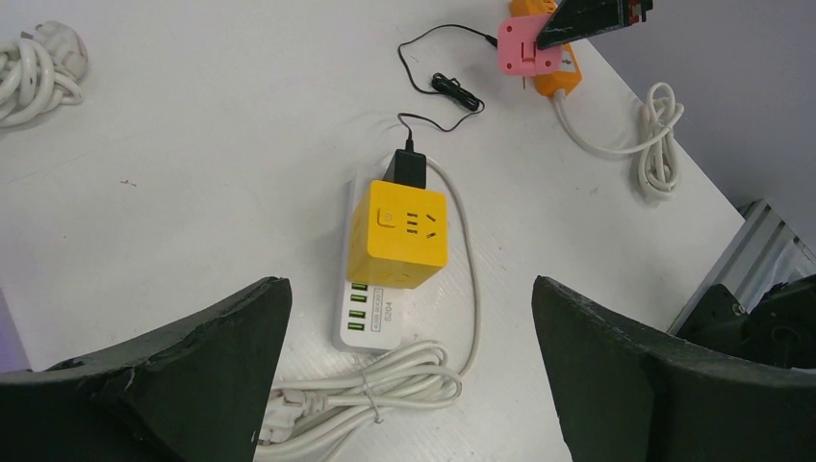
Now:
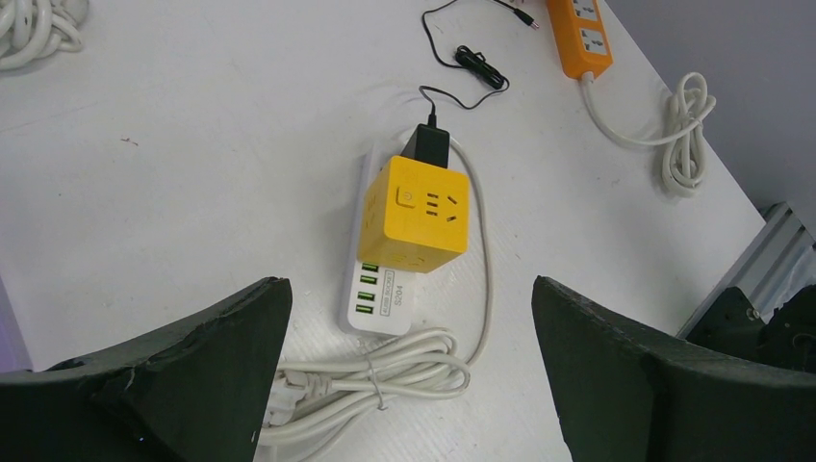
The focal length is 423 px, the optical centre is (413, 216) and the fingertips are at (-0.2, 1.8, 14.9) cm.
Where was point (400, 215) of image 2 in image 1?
[382, 235]
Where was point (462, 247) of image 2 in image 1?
[443, 261]
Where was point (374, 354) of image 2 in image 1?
[368, 369]
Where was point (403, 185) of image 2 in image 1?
[384, 207]
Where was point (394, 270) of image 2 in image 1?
[382, 288]
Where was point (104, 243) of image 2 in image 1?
[106, 280]
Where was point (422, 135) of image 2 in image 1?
[400, 159]
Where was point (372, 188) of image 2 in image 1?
[357, 211]
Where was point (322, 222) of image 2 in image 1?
[313, 247]
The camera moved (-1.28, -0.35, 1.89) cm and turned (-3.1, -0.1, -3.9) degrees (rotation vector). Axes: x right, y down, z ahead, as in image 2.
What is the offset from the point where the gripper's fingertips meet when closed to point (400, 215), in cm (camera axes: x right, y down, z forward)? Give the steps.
In image 1: (382, 235)
Lens distortion: small
Without the rotation = (382, 235) rotated by (3.1, 0.1, 3.9) degrees = (382, 210)
Shift in x = 382 − 400 = -18 px
Pixels from centre = 382 − 413 = -31 px
Depth = (focal length × move right − pixels from centre × move ahead) ÷ shift = (423 × (-1.28) − (-31) × 1.89) ÷ (-18) = (-541.44 − (-58.59)) ÷ (-18) = -482.85 ÷ (-18) = 26.8 cm
Right of the camera = (x − centre x) × depth ÷ focal length = (400 − 413) × 26.8 ÷ 423 = -0.8 cm
Down from the camera = (y − centre y) × depth ÷ focal length = (215 − 216) × 26.8 ÷ 423 = -0.1 cm
Offset = (right, down, depth) − fingertips = (-0.8, -0.1, 26.8) − (-0.2, 1.8, 14.9) = (-0.6, -1.9, 11.9) cm
Is that point where the fingertips would close? no
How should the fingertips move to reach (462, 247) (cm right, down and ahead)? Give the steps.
In image 1: (443, 261)
Lens distortion: small
Without the rotation = (443, 261) rotated by (3.1, 0.1, 3.9) degrees = (441, 240)
Shift in x = 441 − 462 = -21 px
Pixels from centre = 441 − 413 = 28 px
Depth = (focal length × move right − pixels from centre × move ahead) ÷ shift = (423 × (-1.28) − 28 × 1.89) ÷ (-21) = (-541.44 − 52.92) ÷ (-21) = -594.36 ÷ (-21) = 28.3 cm
Right of the camera = (x − centre x) × depth ÷ focal length = (462 − 413) × 28.3 ÷ 423 = 3.3 cm
Down from the camera = (y − centre y) × depth ÷ focal length = (247 − 216) × 28.3 ÷ 423 = 2.1 cm
Offset = (right, down, depth) − fingertips = (3.3, 2.1, 28.3) − (-0.2, 1.8, 14.9) = (3.5, 0.3, 13.4) cm
Is that point where the fingertips would close? no
